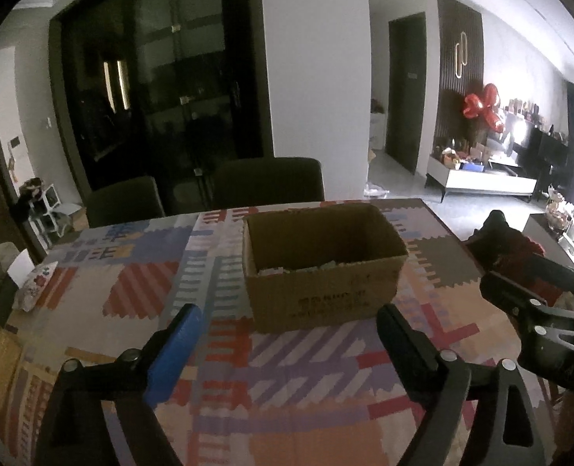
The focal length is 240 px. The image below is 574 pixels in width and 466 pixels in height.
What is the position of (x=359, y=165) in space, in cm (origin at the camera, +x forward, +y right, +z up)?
(148.1, 47.4, 44.6)

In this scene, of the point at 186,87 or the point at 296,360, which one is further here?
the point at 186,87

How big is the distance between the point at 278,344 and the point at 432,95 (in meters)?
2.72

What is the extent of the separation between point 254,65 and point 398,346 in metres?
1.46

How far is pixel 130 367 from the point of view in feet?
0.21

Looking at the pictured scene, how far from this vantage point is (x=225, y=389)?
11.93 inches

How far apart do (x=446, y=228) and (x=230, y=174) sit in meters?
0.70

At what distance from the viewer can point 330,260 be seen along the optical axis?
1.592 ft

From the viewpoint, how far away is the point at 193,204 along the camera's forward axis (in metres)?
1.68

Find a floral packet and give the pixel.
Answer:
[38,284]

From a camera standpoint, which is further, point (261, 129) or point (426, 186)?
point (426, 186)

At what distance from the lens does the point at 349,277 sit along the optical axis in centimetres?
31.2

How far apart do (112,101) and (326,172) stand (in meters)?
1.65

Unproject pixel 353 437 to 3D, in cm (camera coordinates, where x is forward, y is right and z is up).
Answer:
(23.1, 9.1, -27.9)

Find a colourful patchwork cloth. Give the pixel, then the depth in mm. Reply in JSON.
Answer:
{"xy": [135, 288], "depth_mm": 476}

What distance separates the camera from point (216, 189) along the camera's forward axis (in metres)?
0.79

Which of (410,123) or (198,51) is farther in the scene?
(410,123)

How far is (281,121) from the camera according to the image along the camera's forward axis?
1279 mm

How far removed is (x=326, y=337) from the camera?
0.37 meters

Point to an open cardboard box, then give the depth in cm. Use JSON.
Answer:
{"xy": [323, 284], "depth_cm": 31.5}
